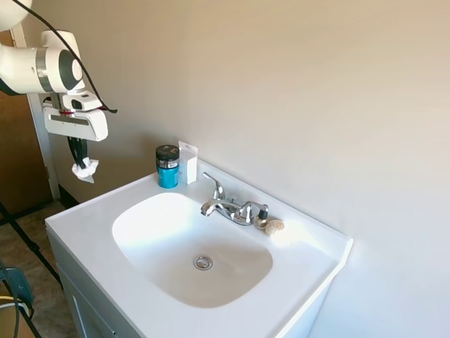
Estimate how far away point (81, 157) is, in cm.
88.2
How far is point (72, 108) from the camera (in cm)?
78.3
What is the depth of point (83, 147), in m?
0.875
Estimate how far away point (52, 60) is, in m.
0.665
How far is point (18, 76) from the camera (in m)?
0.667
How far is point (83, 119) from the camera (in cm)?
80.8
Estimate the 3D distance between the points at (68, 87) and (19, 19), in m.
0.209
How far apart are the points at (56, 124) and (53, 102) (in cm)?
8.5
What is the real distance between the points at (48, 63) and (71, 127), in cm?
20.1
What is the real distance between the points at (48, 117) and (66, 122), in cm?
6.9
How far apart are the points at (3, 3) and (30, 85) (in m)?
0.243
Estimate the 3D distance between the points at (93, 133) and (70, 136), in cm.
10.1
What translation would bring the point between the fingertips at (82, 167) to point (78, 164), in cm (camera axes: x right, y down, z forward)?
-0.7, -0.6, -1.2
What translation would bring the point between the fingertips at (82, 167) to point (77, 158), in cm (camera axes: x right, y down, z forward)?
-0.8, -2.3, -2.2
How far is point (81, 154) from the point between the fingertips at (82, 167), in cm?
4.8
